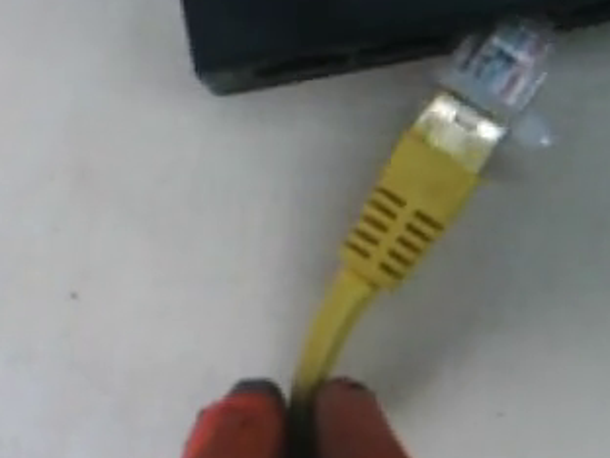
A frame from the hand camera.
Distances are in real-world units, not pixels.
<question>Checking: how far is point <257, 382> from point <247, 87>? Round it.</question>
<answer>around 0.04m</answer>
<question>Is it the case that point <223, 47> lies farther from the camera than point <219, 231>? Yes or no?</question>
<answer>no</answer>
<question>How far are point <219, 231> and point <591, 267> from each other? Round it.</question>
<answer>around 0.05m</answer>
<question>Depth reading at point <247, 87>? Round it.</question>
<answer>around 0.13m</answer>
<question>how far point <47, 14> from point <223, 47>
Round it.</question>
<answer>around 0.04m</answer>
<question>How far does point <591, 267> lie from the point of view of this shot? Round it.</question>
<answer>around 0.13m</answer>
